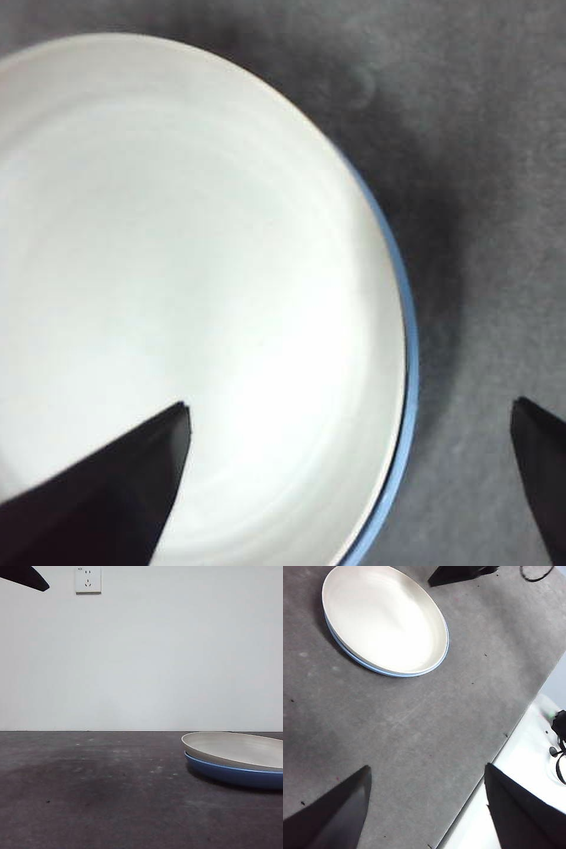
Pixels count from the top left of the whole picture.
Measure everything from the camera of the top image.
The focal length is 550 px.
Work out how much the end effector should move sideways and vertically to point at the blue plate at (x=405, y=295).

1.6 centimetres to the right, 0.9 centimetres up

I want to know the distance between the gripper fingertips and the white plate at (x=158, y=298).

12.4 centimetres

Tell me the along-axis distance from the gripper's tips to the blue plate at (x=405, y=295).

5.0 centimetres

